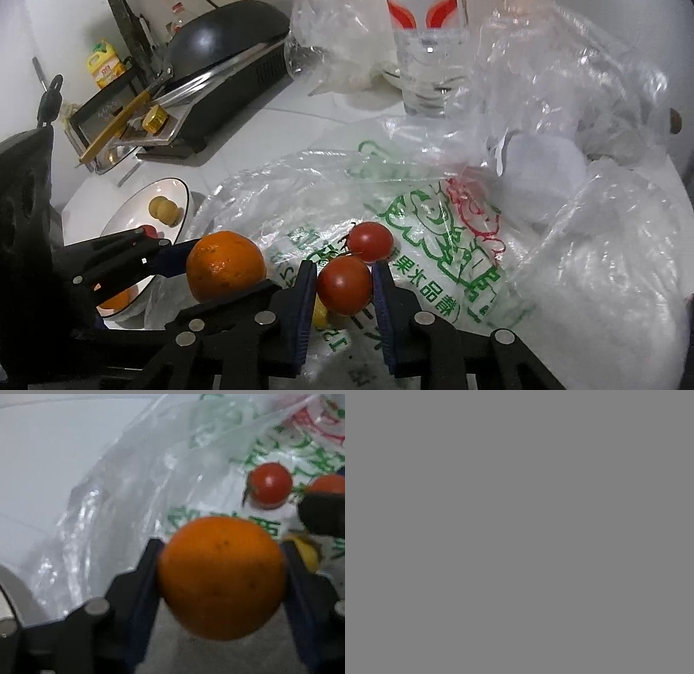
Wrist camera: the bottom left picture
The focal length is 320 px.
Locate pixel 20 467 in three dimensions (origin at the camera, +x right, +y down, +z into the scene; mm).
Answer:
(-119, -45, 221)

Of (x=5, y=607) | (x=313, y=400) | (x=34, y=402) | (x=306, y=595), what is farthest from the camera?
(x=34, y=402)

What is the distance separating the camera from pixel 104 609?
84mm

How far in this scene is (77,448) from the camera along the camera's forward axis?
8.98 inches

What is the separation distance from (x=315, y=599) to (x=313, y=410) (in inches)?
6.18

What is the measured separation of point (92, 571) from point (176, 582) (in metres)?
0.040

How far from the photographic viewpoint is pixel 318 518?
0.384ft

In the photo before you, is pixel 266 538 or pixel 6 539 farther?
pixel 6 539

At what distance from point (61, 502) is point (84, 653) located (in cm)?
14.8

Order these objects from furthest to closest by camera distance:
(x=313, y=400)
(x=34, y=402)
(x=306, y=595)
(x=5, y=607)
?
1. (x=34, y=402)
2. (x=313, y=400)
3. (x=5, y=607)
4. (x=306, y=595)

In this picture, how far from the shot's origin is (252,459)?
19.9 cm

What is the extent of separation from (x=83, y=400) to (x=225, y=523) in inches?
8.89

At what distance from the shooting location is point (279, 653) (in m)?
0.137

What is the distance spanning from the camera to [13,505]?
7.89 inches

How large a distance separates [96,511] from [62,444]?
0.139m

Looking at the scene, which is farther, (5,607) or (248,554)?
(5,607)

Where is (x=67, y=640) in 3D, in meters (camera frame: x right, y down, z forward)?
(-0.027, 0.028, 0.073)

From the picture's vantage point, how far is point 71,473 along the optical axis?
0.213 m

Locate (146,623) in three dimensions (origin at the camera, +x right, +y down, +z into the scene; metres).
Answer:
(-0.008, 0.027, 0.091)

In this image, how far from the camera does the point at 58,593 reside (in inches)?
6.27

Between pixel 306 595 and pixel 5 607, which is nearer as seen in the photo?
pixel 306 595

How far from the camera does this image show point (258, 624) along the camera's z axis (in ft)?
0.311
